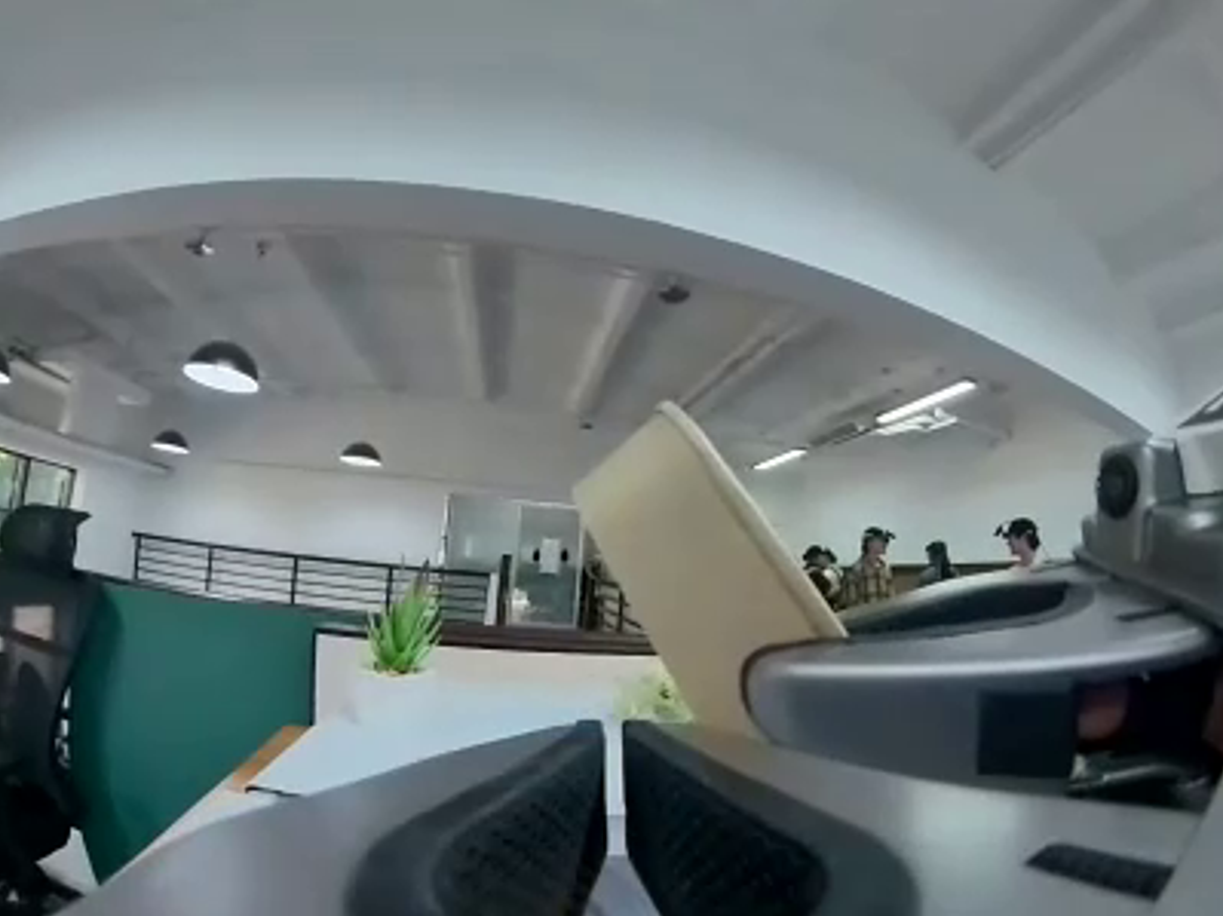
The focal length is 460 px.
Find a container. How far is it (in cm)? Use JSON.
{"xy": [700, 568], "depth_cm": 12.3}
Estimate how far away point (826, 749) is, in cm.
8.8
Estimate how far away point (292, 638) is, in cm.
82.8
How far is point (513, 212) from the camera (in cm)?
116.4
